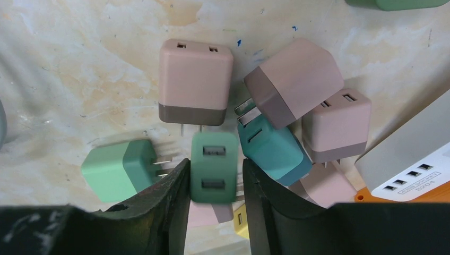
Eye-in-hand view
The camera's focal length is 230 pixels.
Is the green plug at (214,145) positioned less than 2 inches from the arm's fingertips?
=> Yep
